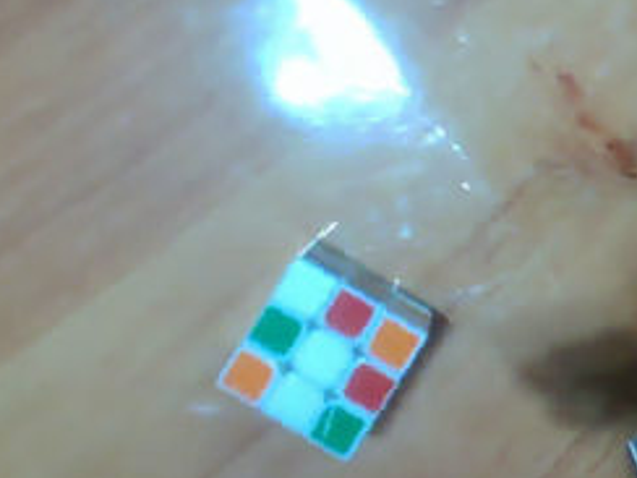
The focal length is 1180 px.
Q1. camera to the spot at pixel x=6, y=35 distance pls
A1. The picture puts the spot at pixel x=6, y=35 at a depth of 0.494 m.

Q2. camera to the spot at pixel x=345, y=210 distance pls
A2. The picture puts the spot at pixel x=345, y=210 at a depth of 0.479 m.

Q3. camera to the spot at pixel x=223, y=61 distance pls
A3. The picture puts the spot at pixel x=223, y=61 at a depth of 0.481 m.

Q4. camera to the spot at pixel x=450, y=374 distance pls
A4. The picture puts the spot at pixel x=450, y=374 at a depth of 0.477 m.

Q5. camera to the spot at pixel x=518, y=319 distance pls
A5. The picture puts the spot at pixel x=518, y=319 at a depth of 0.471 m.

Q6. camera to the spot at pixel x=37, y=199 distance pls
A6. The picture puts the spot at pixel x=37, y=199 at a depth of 0.498 m.

Q7. what is distance between the spot at pixel x=37, y=199 and the spot at pixel x=450, y=374
A7. Straight-line distance, the spot at pixel x=37, y=199 to the spot at pixel x=450, y=374: 0.179 m.

